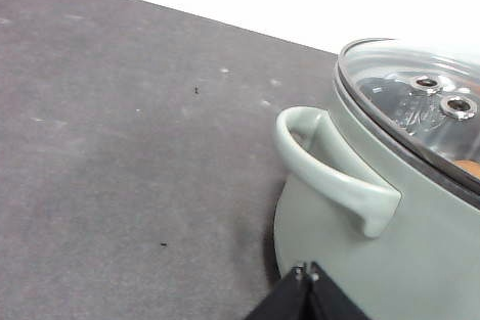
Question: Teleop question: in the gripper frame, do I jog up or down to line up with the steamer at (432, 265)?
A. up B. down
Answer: B

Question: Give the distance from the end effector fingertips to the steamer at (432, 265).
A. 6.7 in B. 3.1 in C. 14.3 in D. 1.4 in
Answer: B

